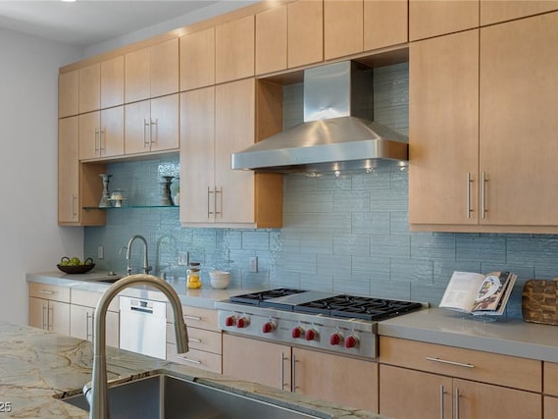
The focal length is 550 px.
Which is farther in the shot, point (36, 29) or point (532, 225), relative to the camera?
point (36, 29)

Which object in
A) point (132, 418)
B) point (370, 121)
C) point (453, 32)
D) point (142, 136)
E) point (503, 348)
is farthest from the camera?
point (142, 136)

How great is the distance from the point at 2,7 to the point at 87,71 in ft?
2.69

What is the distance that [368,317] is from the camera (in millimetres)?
2762

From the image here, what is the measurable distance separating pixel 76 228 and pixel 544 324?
424 centimetres

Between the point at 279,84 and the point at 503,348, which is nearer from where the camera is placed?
the point at 503,348

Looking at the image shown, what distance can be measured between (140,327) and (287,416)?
261 cm

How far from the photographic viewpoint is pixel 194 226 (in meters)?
4.00

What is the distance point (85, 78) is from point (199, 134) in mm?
1580

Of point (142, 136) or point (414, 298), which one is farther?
point (142, 136)

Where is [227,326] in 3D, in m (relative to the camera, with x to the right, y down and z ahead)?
(-0.31, 0.70, 3.29)

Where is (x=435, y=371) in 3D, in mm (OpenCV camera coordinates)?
(713, 735, 2522)

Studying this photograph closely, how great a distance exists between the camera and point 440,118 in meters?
2.84

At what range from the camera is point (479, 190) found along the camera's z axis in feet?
8.90

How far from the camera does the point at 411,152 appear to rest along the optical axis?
116 inches

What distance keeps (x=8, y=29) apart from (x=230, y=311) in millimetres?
3346

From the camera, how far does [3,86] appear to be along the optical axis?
4.74 m

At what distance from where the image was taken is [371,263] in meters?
3.43

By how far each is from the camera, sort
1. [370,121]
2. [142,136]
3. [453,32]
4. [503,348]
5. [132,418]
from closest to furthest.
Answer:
[132,418], [503,348], [453,32], [370,121], [142,136]

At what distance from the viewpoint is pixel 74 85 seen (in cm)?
496

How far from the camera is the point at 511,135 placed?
262 centimetres

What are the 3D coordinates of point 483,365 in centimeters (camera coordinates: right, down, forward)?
(88, 67, 239)

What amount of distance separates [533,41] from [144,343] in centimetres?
302
